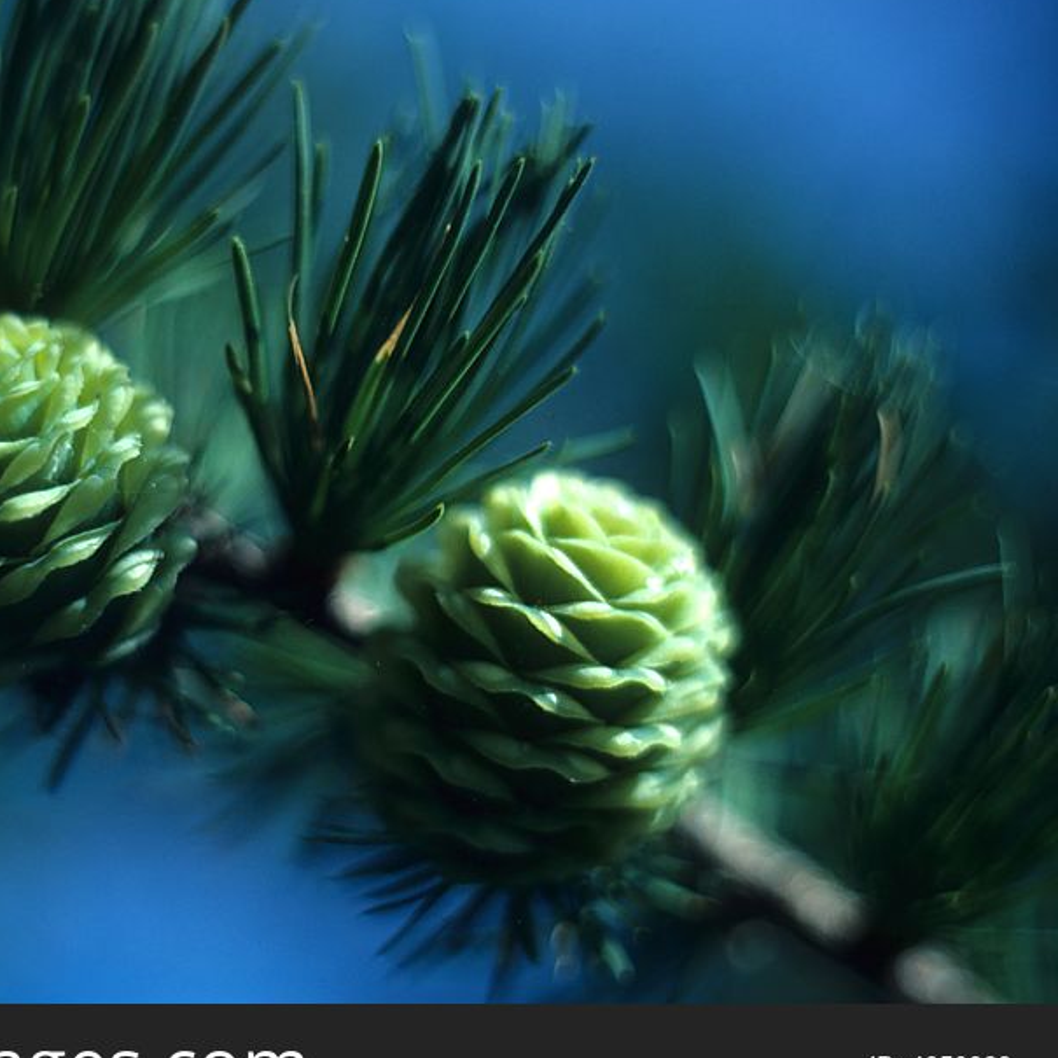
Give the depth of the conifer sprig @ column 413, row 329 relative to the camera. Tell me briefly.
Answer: Looks like 0.145 m.
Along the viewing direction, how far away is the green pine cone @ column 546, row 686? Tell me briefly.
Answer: 0.148 m.
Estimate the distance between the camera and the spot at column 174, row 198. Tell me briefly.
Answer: About 0.162 m from the camera.
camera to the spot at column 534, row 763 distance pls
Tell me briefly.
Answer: Roughly 0.147 m.
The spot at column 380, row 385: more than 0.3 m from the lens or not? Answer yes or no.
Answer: no
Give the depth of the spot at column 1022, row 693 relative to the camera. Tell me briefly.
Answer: Looks like 0.163 m.
